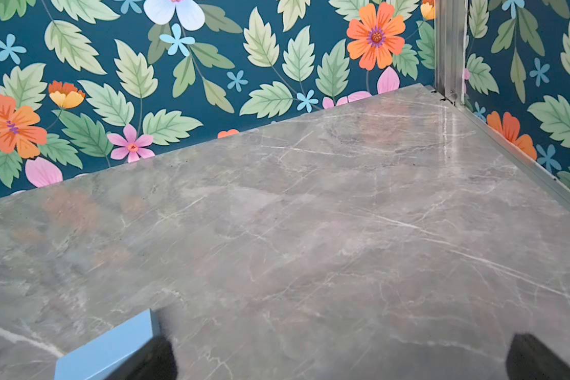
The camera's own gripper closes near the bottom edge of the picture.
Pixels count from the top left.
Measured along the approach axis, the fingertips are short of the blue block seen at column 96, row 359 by 8.6 cm.
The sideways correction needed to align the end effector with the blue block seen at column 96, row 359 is 15.5 cm to the left.
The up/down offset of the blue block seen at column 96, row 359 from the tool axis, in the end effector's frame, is 12.3 cm down.
